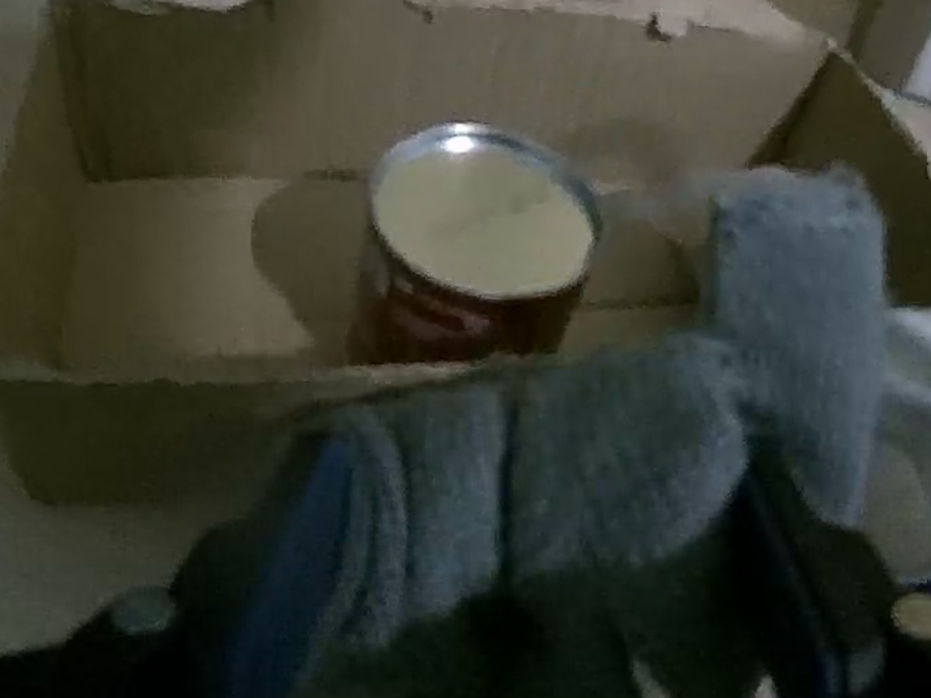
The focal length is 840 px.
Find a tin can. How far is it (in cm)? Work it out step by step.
Pixel: (483, 234)
Edge pixels: (365, 236), (589, 262)
Span in the image = √((589 - 365)² + (262 - 236)²) = 226 px
Actual span ≈ 4.8 cm
Depth = focal length × actual span / span in the image = 840 × 4.8 / 226 = 17.8 cm
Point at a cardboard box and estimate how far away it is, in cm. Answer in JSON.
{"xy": [179, 209], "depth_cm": 24.0}
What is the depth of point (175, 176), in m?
0.241
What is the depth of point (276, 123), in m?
0.241
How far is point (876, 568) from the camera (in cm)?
8.2
